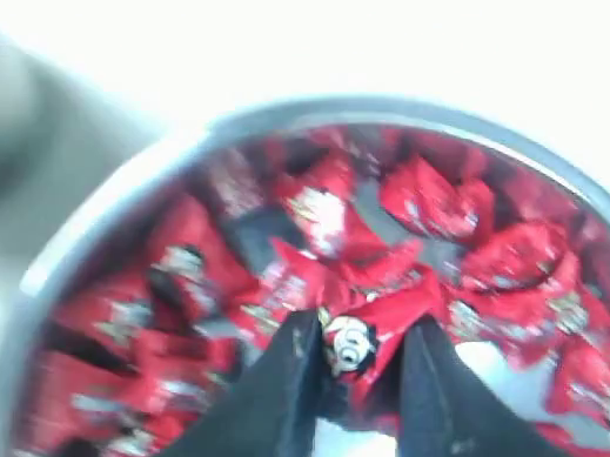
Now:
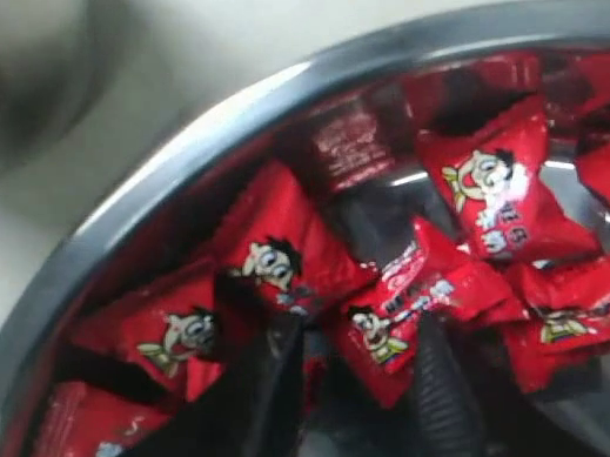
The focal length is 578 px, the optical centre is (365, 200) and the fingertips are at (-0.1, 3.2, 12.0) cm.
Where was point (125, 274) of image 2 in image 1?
[87, 273]
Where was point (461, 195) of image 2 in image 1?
[303, 218]
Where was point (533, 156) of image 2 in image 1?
[343, 191]
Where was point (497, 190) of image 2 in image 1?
[324, 214]
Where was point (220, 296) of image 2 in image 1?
[150, 290]
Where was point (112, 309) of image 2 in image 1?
[79, 298]
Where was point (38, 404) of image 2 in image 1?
[34, 366]
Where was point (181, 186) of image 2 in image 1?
[125, 207]
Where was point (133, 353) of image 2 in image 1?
[93, 329]
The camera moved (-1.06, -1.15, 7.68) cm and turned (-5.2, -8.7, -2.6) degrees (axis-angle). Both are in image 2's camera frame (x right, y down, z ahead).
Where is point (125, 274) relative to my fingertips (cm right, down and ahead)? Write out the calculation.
Same point in image 1: (87, 273)
Lens distortion: small
With the camera's turn undone = (87, 273) rotated by (5.2, 8.7, 2.6) degrees = (188, 207)
Disparity in y = 207 - 274 = -67 px
Pixels from centre = 207 - 200 = 7 px
Depth = (focal length * move down - pixels from centre * move ahead) / disparity = (578 * (-1.15) - 7 * 7.68) / (-67) = (-664.7 - 53.76) / (-67) = -718.46 / (-67) = 10.7 cm
Right of the camera = (x - centre x) * depth / focal length = (125 - 365) * 10.7 / 578 = -4.4 cm
Down from the camera = (y - centre y) * depth / focal length = (274 - 200) * 10.7 / 578 = 1.4 cm
From the fingertips = (right, down, depth) - fingertips = (-4.4, 1.4, 10.7) - (-0.1, 3.2, 12.0) = (-4.3, -1.8, -1.3) cm
If I closed now, would that point be between the fingertips? no
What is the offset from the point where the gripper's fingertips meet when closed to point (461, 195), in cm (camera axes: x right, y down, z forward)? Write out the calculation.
Same point in image 1: (303, 218)
Lens distortion: small
With the camera's turn undone = (303, 218) rotated by (5.2, 8.7, 2.6) degrees = (391, 165)
Disparity in x = 391 - 461 = -70 px
Pixels from centre = 391 - 365 = 26 px
Depth = (focal length * move right - pixels from centre * move ahead) / disparity = (578 * (-1.06) - 26 * 7.68) / (-70) = (-612.68 - 199.68) / (-70) = -812.36 / (-70) = 11.6 cm
Right of the camera = (x - centre x) * depth / focal length = (461 - 365) * 11.6 / 578 = 1.9 cm
Down from the camera = (y - centre y) * depth / focal length = (195 - 200) * 11.6 / 578 = -0.1 cm
From the fingertips = (right, down, depth) - fingertips = (1.9, -0.1, 11.6) - (-0.1, 3.2, 12.0) = (2.0, -3.3, -0.4) cm
If I closed now, would that point be between the fingertips? no
